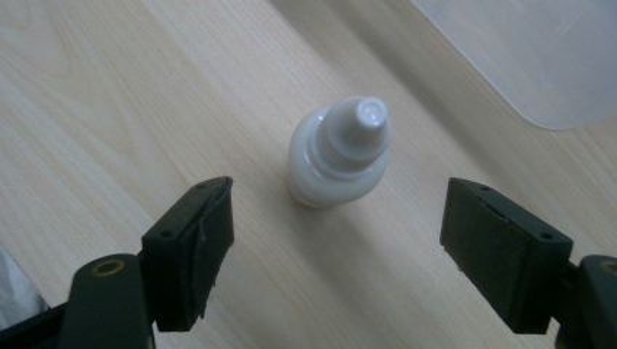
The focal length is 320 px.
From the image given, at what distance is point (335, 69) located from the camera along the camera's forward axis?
0.15 metres

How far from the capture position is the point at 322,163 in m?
0.09

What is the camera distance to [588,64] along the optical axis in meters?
0.17

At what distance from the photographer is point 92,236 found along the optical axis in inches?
5.35

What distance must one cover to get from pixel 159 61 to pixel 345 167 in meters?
0.11

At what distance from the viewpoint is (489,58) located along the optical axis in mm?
161

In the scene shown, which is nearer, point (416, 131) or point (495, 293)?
point (495, 293)

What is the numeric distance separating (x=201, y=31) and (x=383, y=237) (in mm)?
130

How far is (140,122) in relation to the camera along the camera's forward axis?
0.472 ft

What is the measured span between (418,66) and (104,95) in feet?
0.49

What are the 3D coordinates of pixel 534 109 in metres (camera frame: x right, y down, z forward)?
(0.115, -0.033, 0.159)

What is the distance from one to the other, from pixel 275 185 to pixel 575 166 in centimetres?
14.9

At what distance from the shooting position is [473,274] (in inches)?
3.35

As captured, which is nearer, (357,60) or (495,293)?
(495,293)

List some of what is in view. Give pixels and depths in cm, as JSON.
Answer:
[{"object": "box", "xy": [537, 50], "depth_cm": 16.3}, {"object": "small white dropper bottle", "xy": [339, 154], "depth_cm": 7.9}]

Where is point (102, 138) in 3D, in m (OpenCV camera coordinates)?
(-0.093, -0.016, 0.142)

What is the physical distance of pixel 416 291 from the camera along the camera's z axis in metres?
0.14

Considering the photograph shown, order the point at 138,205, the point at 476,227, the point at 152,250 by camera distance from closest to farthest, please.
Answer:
the point at 152,250 → the point at 476,227 → the point at 138,205
